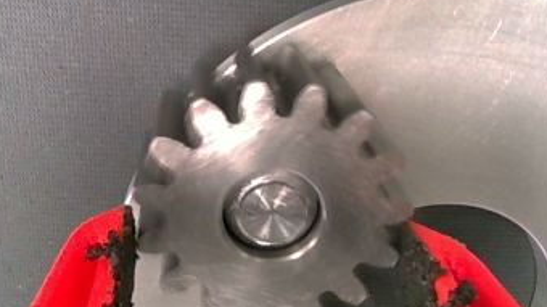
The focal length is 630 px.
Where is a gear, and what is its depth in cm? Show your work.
Location: (266, 203)
Edges: (162, 267), (368, 145)
Size in pixels = √((368 − 162)² + (267 − 145)²) = 239 px
Physical size ≈ 3.7 cm
Distance from the camera = focal length × physical size / size in pixels = 630 × 3.7 / 239 = 9.8 cm
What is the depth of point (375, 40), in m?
0.110
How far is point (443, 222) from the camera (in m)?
0.128
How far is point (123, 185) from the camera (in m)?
0.127
